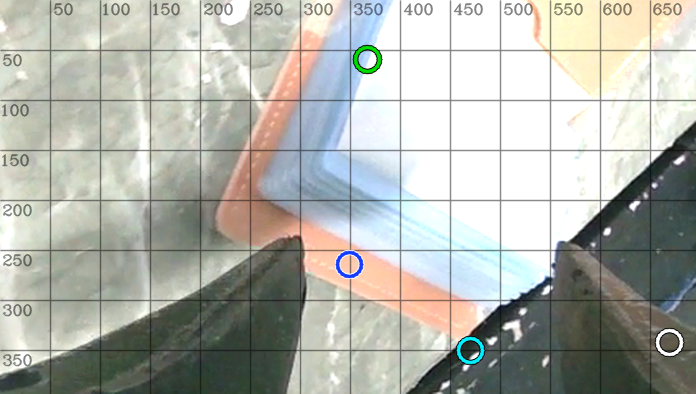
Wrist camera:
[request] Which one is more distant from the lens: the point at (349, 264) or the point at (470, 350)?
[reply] the point at (470, 350)
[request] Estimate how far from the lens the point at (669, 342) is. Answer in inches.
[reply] approximately 3.4 inches
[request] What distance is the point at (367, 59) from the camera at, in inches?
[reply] approximately 7.0 inches
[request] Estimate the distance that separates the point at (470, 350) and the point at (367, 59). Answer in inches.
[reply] approximately 4.8 inches
